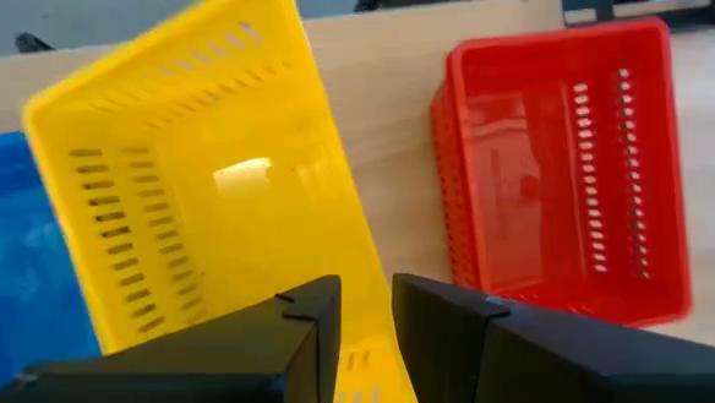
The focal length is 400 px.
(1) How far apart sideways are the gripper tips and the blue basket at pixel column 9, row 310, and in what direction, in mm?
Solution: 185 millimeters left.
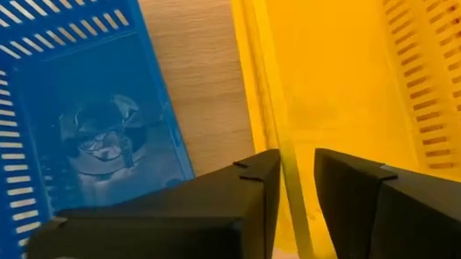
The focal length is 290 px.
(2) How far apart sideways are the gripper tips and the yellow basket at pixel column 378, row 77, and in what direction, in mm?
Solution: 67 millimeters right.
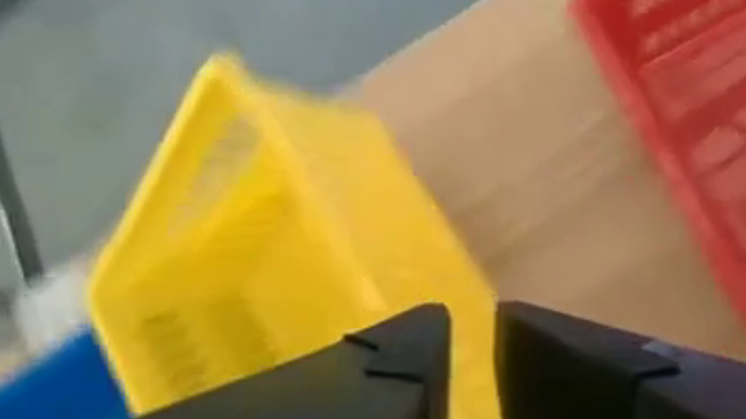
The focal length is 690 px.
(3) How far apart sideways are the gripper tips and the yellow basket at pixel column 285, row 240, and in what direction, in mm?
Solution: 55 millimeters left.
